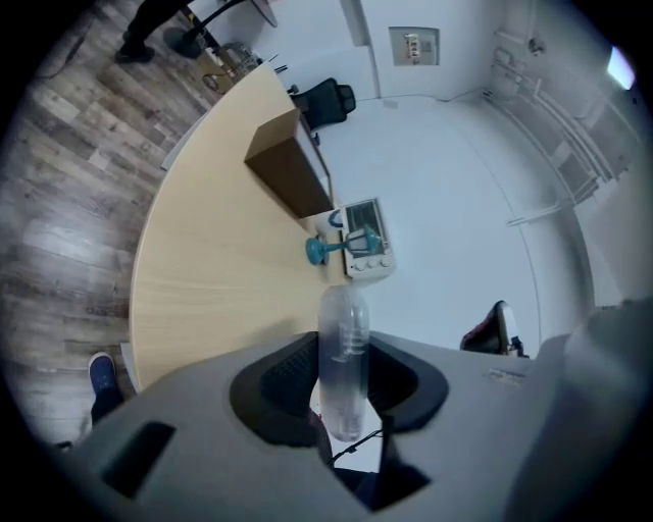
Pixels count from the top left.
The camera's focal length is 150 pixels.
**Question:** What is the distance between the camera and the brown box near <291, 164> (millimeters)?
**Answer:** 235 millimeters

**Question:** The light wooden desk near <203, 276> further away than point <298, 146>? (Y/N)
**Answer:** N

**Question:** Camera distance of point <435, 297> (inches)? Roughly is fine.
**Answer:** 34 inches

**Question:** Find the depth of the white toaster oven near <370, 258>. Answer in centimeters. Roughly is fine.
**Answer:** 76 centimeters

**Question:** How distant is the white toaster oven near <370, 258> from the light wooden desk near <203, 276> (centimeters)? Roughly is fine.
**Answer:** 71 centimeters

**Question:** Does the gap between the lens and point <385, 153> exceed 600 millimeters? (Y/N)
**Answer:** Y

